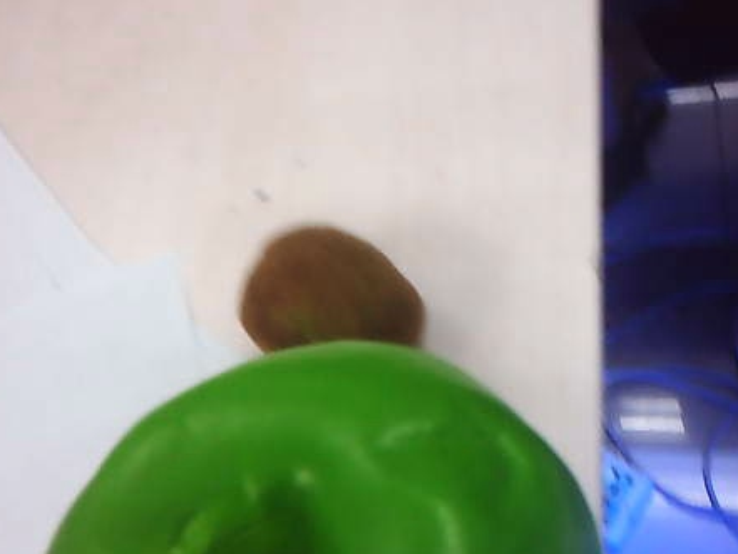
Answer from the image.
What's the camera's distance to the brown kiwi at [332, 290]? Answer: Roughly 0.261 m
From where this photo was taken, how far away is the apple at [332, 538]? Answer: Roughly 0.084 m
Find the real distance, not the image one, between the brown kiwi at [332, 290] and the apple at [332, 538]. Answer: Roughly 0.179 m
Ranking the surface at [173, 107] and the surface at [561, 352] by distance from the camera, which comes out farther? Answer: The surface at [173, 107]
